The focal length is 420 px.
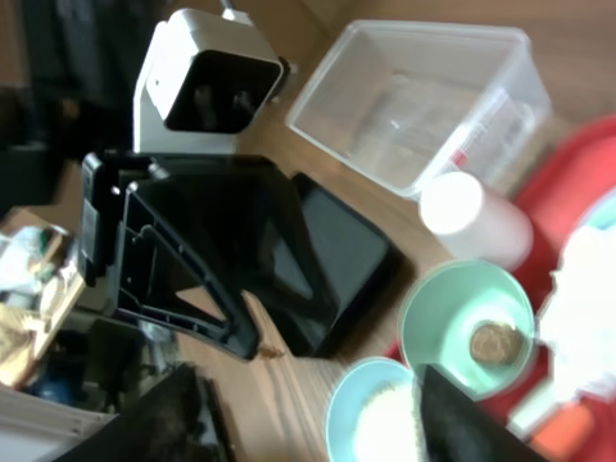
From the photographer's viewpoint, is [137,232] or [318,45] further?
[318,45]

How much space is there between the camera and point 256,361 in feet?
2.027

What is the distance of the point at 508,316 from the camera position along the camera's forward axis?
36.8 centimetres

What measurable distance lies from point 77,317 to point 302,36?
271.7 cm

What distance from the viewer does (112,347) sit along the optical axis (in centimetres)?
290.2

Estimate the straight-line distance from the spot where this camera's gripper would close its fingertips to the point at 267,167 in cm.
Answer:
14.0

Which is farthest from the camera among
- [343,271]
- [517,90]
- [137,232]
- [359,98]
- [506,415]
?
[359,98]

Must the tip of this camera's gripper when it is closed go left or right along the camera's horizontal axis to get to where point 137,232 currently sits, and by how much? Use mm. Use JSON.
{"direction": "left", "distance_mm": 69}

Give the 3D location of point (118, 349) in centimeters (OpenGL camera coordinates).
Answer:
(-134.5, -84.5, -294.3)

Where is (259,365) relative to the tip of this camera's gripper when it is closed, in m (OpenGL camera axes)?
(-0.069, -0.161, -0.513)

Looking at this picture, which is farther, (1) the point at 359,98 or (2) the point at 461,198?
(1) the point at 359,98

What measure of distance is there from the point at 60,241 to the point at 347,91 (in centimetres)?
226.3

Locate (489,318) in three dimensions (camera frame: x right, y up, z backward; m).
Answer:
(0.167, -0.081, -0.381)

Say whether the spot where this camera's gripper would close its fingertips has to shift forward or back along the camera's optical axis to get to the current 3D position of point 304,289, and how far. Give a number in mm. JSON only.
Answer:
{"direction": "forward", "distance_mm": 90}

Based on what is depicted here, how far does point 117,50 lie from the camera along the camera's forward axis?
213mm

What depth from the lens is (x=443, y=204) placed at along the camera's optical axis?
1.162ft

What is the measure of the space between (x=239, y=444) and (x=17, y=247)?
7.720 ft

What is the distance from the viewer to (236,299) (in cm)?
15.1

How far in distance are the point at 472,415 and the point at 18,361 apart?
9.413ft

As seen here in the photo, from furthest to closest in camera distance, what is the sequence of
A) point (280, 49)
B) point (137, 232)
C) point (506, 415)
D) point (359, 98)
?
point (280, 49) > point (359, 98) > point (506, 415) > point (137, 232)

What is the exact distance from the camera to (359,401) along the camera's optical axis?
42.4 cm

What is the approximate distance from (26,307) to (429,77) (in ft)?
8.438

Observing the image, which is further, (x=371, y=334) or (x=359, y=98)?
(x=359, y=98)

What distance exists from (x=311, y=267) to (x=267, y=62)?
0.088 m

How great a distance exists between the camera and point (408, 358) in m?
0.381

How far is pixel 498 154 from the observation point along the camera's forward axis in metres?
0.414

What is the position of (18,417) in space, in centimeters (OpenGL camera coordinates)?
(-26.8, -17.3, -38.1)
